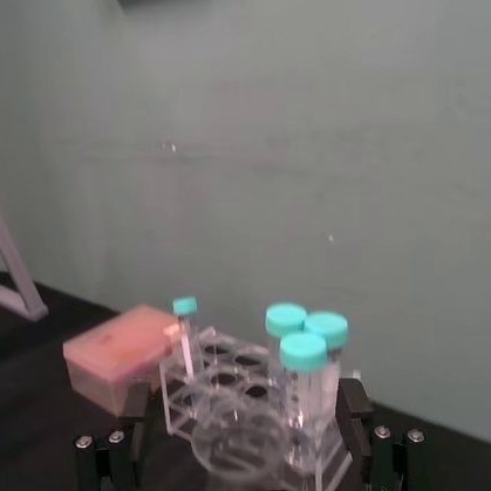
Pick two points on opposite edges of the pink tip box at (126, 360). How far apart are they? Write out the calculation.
True size ≈ 12.2 cm
Opposite edges: (73, 388), (172, 338)
Apparent size = √((172 - 73)² + (388 - 338)²) = 111 px
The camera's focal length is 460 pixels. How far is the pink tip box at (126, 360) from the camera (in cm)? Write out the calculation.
Distance = focal length × true size / apparent size = 460 × 12.2 / 111 = 50.6 cm
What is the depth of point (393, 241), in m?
0.682
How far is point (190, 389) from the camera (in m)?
0.419
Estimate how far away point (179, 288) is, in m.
1.010
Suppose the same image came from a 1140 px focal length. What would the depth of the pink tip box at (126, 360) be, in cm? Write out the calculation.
Distance = focal length × true size / apparent size = 1140 × 12.2 / 111 = 125.3 cm
